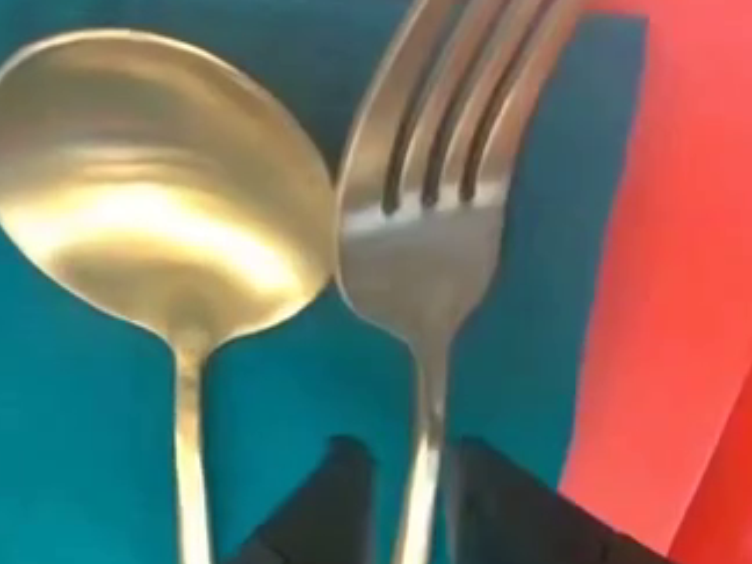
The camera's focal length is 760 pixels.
After a vertical flip of this frame, where would the gold spoon located at 154,177 appear: right or left?
Options: right | left
-> left
Cropping in from just one edge, from which edge, bottom or top, would the gold utensil located at 463,73 survive longer than the gold spoon located at 154,177?
Options: bottom | top
-> bottom
If a scanner read the photo column by column starting from the right, which would it reach first: the gold spoon located at 154,177 or the gold utensil located at 463,73?
Options: the gold utensil | the gold spoon
-> the gold utensil
If the robot collected items in top-down order as shown in the photo, which of the gold spoon located at 154,177 or the gold utensil located at 463,73 would be collected earlier?
Options: the gold utensil | the gold spoon
-> the gold utensil
